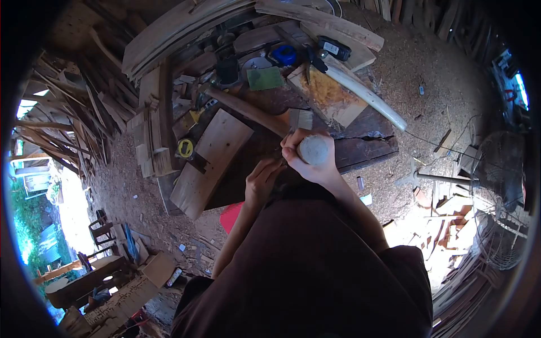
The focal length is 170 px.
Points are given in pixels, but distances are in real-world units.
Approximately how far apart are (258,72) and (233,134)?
0.197 meters

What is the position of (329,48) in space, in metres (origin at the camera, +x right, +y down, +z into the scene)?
(0.161, -0.353, 0.382)

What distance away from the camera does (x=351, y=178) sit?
4.269 ft

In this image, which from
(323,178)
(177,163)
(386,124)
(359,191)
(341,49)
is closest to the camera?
(323,178)

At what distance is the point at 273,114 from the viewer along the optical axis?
1.476 feet

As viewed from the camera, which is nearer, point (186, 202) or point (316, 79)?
point (316, 79)

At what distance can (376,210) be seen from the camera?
4.166ft

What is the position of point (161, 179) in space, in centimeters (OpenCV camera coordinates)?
(-39.6, 2.9, 52.1)

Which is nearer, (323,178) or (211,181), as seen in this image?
(323,178)

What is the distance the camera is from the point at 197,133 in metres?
0.490

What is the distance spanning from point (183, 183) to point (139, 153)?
0.555ft

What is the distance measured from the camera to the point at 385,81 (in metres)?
1.179

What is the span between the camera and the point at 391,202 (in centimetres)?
126.2

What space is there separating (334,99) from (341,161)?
0.560ft

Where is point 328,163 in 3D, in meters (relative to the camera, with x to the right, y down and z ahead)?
(0.082, -0.013, 0.245)

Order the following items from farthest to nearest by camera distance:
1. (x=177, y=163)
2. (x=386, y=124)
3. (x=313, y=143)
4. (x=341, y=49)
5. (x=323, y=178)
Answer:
(x=177, y=163) → (x=386, y=124) → (x=341, y=49) → (x=323, y=178) → (x=313, y=143)

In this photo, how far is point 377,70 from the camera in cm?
115.3

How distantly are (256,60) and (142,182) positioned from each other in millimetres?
1788

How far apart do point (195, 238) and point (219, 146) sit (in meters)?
1.386

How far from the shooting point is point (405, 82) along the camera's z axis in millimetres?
1147

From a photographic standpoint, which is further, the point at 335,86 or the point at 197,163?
the point at 197,163

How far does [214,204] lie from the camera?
51.3cm

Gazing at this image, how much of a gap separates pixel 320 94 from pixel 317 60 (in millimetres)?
94
